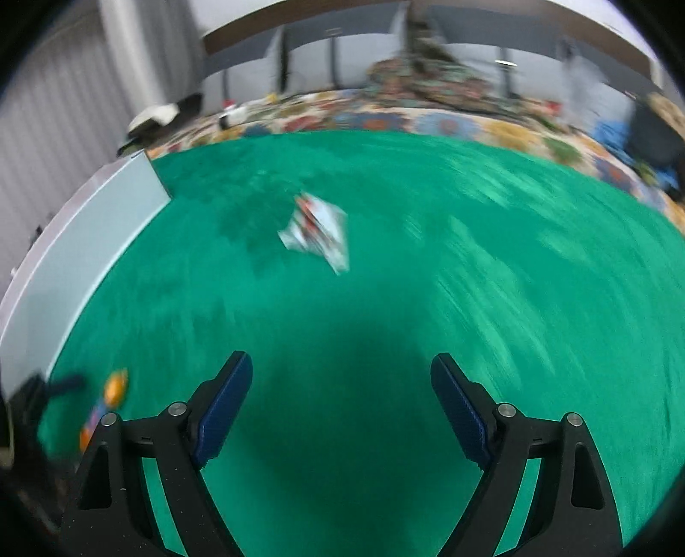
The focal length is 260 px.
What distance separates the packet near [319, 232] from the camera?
around 7.6 inches

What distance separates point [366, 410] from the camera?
around 5.1 inches

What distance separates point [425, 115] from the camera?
around 22.3 inches

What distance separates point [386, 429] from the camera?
around 4.8 inches

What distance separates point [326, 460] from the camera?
around 4.6 inches

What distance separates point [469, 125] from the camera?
around 20.1 inches

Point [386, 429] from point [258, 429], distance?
around 2.8 inches

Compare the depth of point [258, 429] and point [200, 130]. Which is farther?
point [200, 130]

